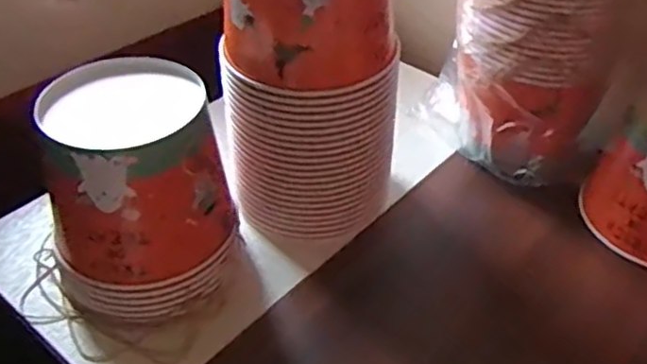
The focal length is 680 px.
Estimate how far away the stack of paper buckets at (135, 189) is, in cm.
57.7
